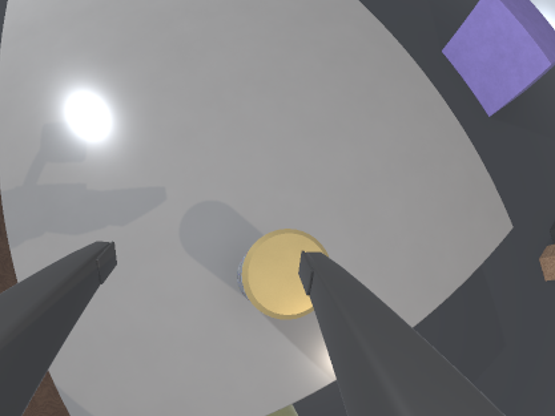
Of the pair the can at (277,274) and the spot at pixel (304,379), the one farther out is the spot at pixel (304,379).
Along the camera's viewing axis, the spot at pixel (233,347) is 29.6 centimeters out.
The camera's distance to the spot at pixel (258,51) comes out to 39.5 centimeters.
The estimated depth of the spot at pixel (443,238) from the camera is 36.9 centimeters.
